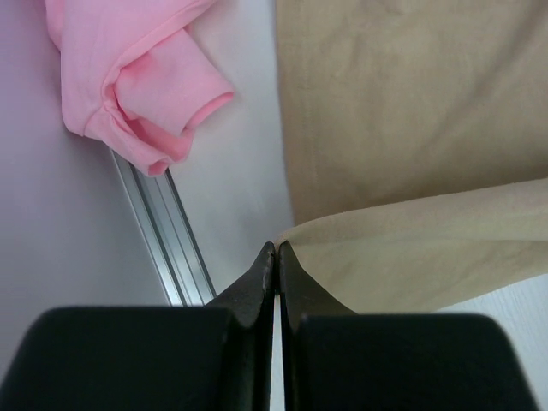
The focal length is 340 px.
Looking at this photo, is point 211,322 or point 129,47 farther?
point 129,47

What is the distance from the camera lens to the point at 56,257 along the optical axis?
7.58 inches

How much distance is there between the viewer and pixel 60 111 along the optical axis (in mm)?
244

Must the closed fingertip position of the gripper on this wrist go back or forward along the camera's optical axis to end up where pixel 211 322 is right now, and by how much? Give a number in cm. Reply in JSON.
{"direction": "back", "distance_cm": 11.6}

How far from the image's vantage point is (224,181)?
0.815 feet

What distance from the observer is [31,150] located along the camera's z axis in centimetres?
20.4

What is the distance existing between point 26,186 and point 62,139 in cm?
6.0

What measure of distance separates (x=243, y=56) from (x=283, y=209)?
0.383ft

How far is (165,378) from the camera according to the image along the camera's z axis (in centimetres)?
3.0

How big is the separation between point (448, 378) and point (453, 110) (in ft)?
0.808

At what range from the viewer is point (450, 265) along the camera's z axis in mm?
225

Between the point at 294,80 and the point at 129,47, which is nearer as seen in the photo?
the point at 129,47

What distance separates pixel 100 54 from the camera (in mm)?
206

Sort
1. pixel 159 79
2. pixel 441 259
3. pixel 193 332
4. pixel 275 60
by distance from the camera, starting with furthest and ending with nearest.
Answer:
pixel 275 60
pixel 441 259
pixel 159 79
pixel 193 332

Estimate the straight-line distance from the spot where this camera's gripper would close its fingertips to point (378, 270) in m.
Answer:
0.108

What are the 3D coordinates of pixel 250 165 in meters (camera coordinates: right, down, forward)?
(-0.021, -0.030, 0.247)

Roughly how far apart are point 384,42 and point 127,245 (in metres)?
0.246

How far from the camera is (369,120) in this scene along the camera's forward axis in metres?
0.237

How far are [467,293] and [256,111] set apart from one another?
19.8cm

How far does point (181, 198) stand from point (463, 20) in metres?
0.238

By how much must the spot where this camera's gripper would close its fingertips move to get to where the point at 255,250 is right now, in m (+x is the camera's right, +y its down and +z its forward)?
(-0.015, 0.014, 0.099)

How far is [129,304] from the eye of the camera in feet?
0.788

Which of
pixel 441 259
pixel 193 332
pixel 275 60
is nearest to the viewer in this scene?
pixel 193 332

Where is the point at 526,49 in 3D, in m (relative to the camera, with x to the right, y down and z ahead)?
(0.167, -0.106, 0.224)

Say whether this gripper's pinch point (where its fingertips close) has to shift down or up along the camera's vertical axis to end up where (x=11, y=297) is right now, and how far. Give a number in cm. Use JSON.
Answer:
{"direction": "down", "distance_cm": 2.4}

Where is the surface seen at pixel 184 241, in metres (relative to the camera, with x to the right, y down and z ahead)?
(-0.074, 0.027, 0.264)

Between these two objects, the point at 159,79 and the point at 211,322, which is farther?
the point at 159,79
